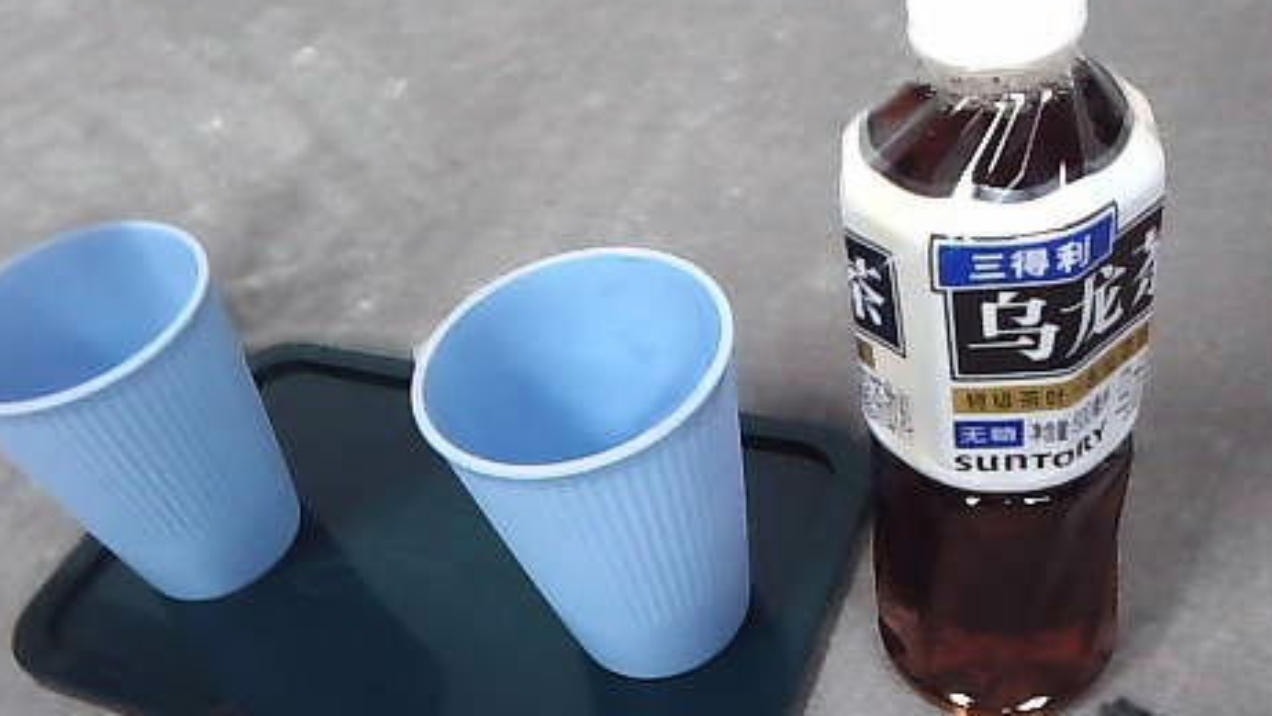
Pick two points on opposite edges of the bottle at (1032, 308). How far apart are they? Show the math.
Actual size ≈ 5.7 cm
Edges: (852, 308), (1149, 308)
Size in the image = 1149 - 852 = 297 px
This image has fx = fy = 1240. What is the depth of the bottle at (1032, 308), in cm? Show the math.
Distance = focal length * actual size / size in the image = 1240 * 5.7 / 297 = 23.8 cm
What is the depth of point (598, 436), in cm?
37.1
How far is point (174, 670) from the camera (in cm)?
39.9
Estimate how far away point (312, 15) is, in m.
0.70
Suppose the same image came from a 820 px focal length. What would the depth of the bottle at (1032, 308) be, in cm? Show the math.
Distance = focal length * actual size / size in the image = 820 * 5.7 / 297 = 15.7 cm
